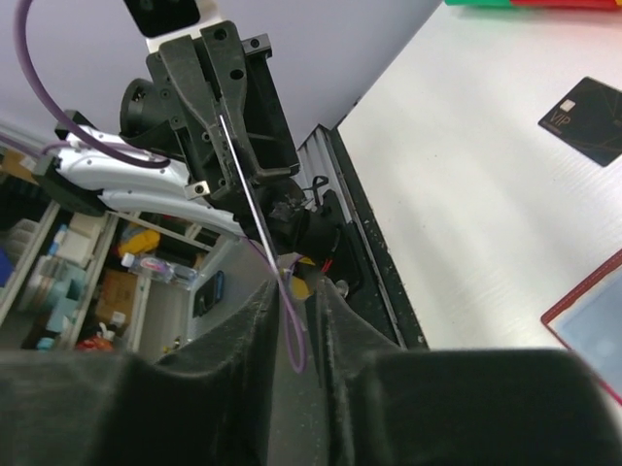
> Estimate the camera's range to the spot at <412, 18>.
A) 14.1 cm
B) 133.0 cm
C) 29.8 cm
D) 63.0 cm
D
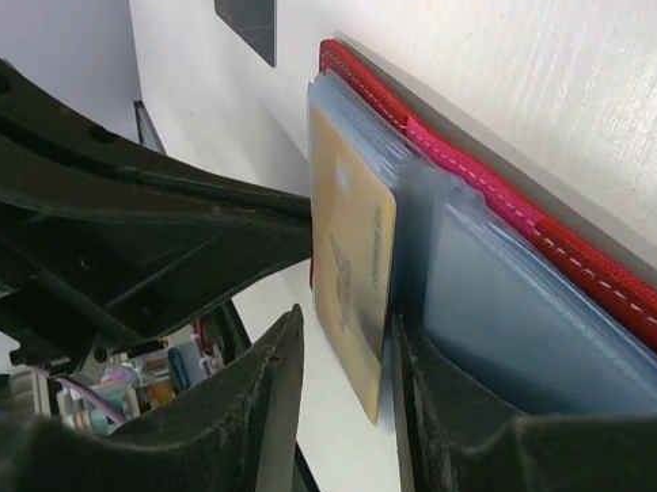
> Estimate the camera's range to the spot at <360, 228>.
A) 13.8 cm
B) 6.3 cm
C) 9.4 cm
A
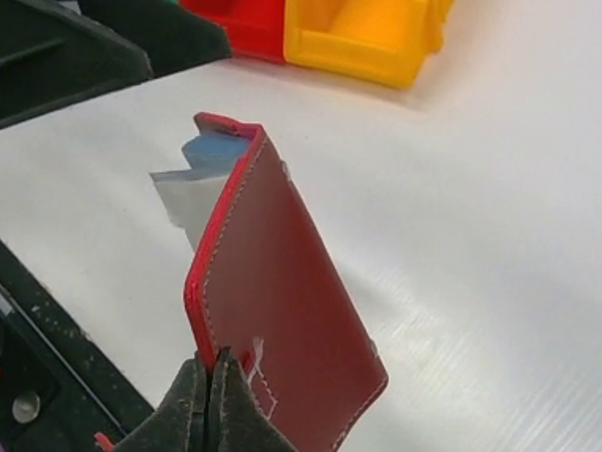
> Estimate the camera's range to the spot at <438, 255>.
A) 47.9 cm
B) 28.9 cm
A
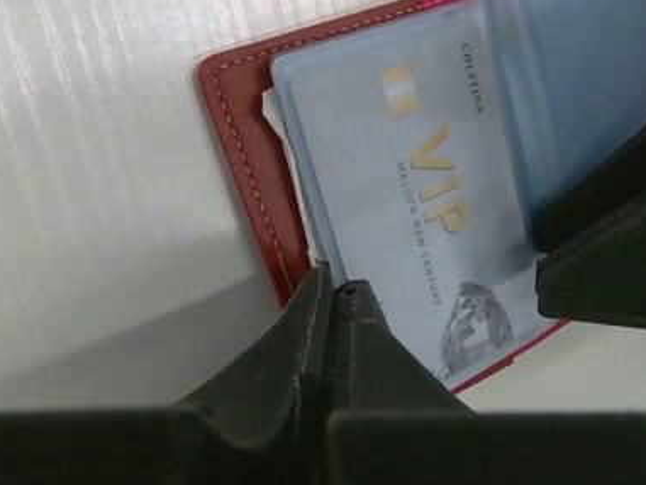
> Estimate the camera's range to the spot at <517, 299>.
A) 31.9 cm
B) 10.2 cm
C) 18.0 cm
C
